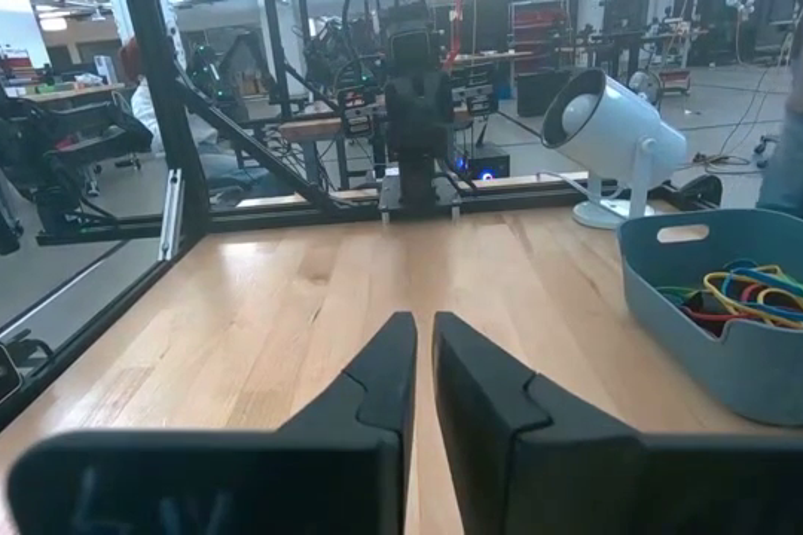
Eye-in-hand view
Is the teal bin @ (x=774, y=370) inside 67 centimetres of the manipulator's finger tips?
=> Yep.
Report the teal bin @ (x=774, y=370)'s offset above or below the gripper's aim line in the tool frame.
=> Down 10.1 centimetres.
